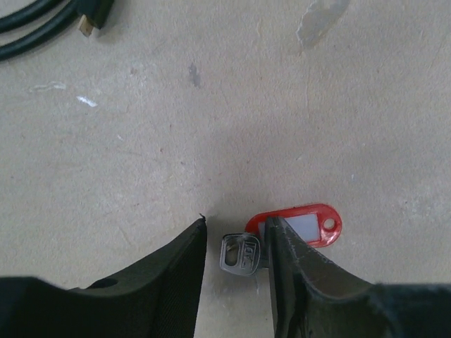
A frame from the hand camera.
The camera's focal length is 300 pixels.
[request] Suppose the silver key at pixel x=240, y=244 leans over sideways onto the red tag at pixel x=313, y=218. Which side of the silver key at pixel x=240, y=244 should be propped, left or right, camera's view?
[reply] Right
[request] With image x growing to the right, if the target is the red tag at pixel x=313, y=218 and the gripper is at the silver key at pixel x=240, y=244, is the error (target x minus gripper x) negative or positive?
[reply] Positive
